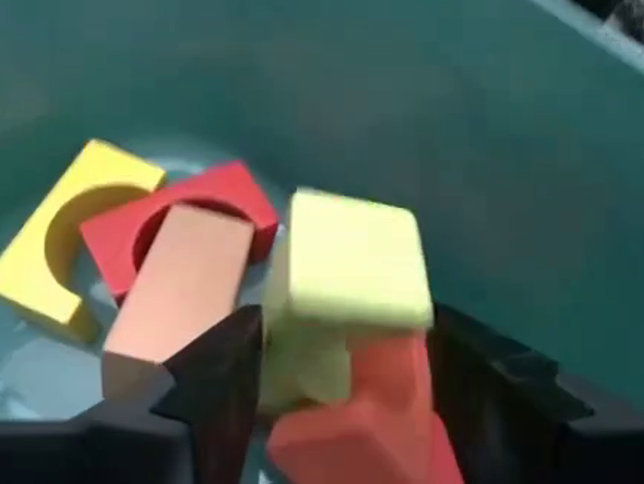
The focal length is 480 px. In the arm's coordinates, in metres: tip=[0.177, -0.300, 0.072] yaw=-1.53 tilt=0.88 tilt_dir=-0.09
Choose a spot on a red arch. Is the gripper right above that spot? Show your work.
Red arch: at (217, 207)
Where the gripper would land: (347, 320)
Gap right in the picture ≈ -0.034 m
Gap up in the picture ≈ 0.053 m
Picture right, in the arm's axes = (cos(yaw), sin(yaw)) = (cos(-1.53), sin(-1.53)) = (0.041, -0.999)
Picture up, in the arm's axes = (-sin(yaw), cos(yaw)) = (0.999, 0.041)
Move = gap right × picture right + gap up × picture up = -0.034 × (0.041, -0.999) + 0.053 × (0.999, 0.041) = (0.052, 0.036) m
Target = tip + move = (0.177, -0.300) + (0.052, 0.036) = (0.229, -0.264) m
Length of the move = √(0.052² + 0.036²) = 0.063 m
Lined up (within 0.02 m)? 0.063 ≥ 0.02, so no
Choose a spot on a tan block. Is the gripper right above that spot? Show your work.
Tan block: at (171, 291)
Where the gripper would land: (347, 320)
Gap right in the picture ≈ -0.043 m
Gap up in the picture ≈ 0.017 m
Picture right, in the arm's axes = (cos(yaw), sin(yaw)) = (cos(-1.53), sin(-1.53)) = (0.041, -0.999)
Picture up, in the arm's axes = (-sin(yaw), cos(yaw)) = (0.999, 0.041)
Move = gap right × picture right + gap up × picture up = -0.043 × (0.041, -0.999) + 0.017 × (0.999, 0.041) = (0.015, 0.044) m
Target = tip + move = (0.177, -0.300) + (0.015, 0.044) = (0.192, -0.256) m
Length of the move = √(0.015² + 0.044²) = 0.046 m
Lined up (within 0.02 m)? 0.046 ≥ 0.02, so no
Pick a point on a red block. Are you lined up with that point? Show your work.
Red block: at (379, 414)
Where the gripper would land: (347, 320)
Gap right in the picture ≈ 0.008 m
Gap up in the picture ≈ -0.018 m
Picture right, in the arm's axes = (cos(yaw), sin(yaw)) = (cos(-1.53), sin(-1.53)) = (0.041, -0.999)
Picture up, in the arm's axes = (-sin(yaw), cos(yaw)) = (0.999, 0.041)
Move = gap right × picture right + gap up × picture up = 0.008 × (0.041, -0.999) + (-0.018) × (0.999, 0.041) = (-0.018, -0.009) m
Target = tip + move = (0.177, -0.300) + (-0.018, -0.009) = (0.159, -0.309) m
Length of the move = √((-0.018)² + (-0.009)²) = 0.02012 m
Lined up (within 0.02 m)? 0.02012 ≥ 0.02, so no
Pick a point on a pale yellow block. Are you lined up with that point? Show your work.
Pale yellow block: at (340, 273)
Where the gripper would land: (347, 320)
Gap right in the picture ≈ -0.005 m
Gap up in the picture ≈ 0.005 m
Picture right, in the arm's axes = (cos(yaw), sin(yaw)) = (cos(-1.53), sin(-1.53)) = (0.041, -0.999)
Picture up, in the arm's axes = (-sin(yaw), cos(yaw)) = (0.999, 0.041)
Move = gap right × picture right + gap up × picture up = -0.005 × (0.041, -0.999) + 0.005 × (0.999, 0.041) = (0.005, 0.005) m
Target = tip + move = (0.177, -0.300) + (0.005, 0.005) = (0.182, -0.295) m
Length of the move = √(0.005² + 0.005²) = 0.007 m
Lined up (within 0.02 m)? 0.007 < 0.02, so yes
